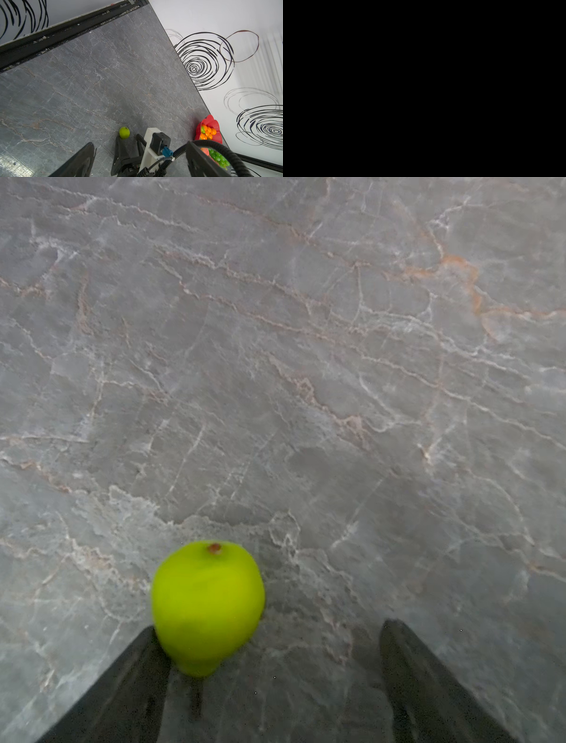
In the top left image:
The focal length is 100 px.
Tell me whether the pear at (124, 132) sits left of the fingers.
yes
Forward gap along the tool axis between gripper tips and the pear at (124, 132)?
5.3 in
